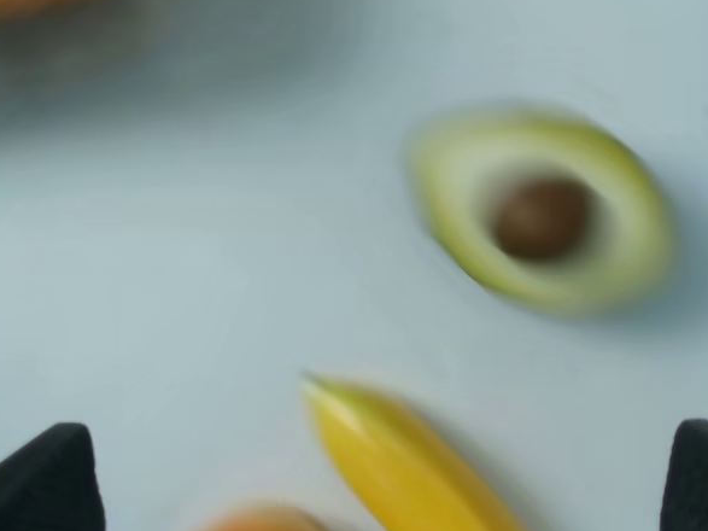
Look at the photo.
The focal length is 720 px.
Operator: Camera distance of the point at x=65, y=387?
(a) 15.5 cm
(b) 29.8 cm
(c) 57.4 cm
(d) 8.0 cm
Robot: (b)
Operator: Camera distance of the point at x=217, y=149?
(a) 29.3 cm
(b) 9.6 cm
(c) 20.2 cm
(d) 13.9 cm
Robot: (a)
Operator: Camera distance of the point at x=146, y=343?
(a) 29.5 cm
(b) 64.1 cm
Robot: (a)
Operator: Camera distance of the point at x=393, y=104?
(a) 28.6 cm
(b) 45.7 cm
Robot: (a)
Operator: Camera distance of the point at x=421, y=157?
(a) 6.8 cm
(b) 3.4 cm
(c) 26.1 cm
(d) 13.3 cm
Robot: (c)
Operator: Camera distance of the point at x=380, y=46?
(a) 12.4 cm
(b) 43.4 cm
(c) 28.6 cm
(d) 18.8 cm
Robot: (c)
